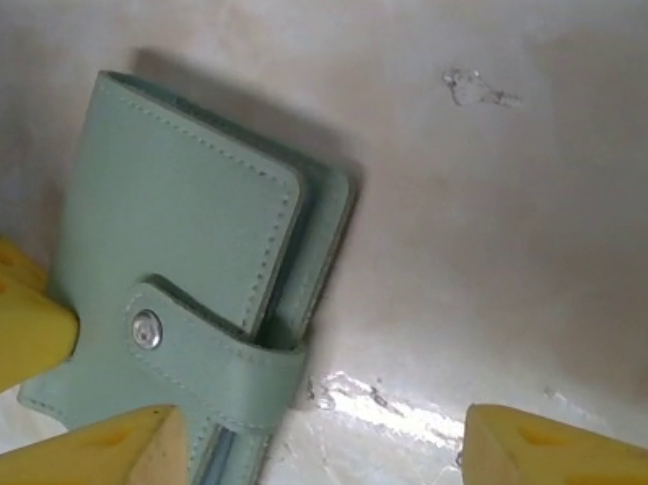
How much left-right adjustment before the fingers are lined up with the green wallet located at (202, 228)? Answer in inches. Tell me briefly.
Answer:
It comes to 1.1 inches left.
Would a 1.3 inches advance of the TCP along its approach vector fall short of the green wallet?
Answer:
yes
